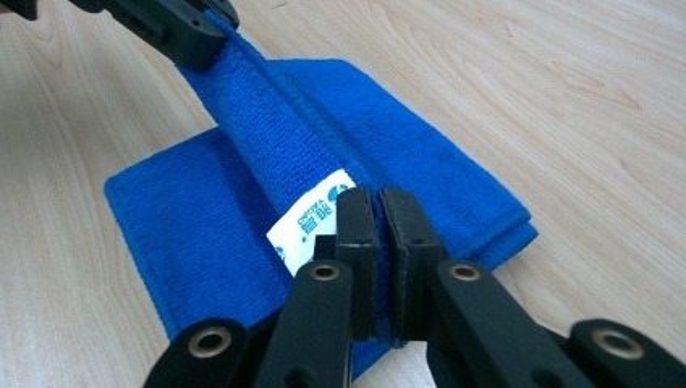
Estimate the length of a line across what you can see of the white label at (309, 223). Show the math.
Physical size: about 2.9 cm
Edge pixels: (279, 256), (351, 179)
Size in pixels = sqrt((351 - 279)^2 + (256 - 179)^2) = 105 px
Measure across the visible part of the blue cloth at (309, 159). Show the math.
Physical size: about 15.9 cm
Edge pixels: (112, 206), (437, 130)
Size in pixels = sqrt((437 - 112)^2 + (206 - 130)^2) = 334 px
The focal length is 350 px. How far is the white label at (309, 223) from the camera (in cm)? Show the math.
Depth = focal length * physical size / size in pixels = 350 * 2.9 / 105 = 9.7 cm
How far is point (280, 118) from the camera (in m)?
0.114
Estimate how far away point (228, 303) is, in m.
0.136
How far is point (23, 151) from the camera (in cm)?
21.1
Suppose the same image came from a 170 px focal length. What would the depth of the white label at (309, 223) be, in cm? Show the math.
Depth = focal length * physical size / size in pixels = 170 * 2.9 / 105 = 4.7 cm
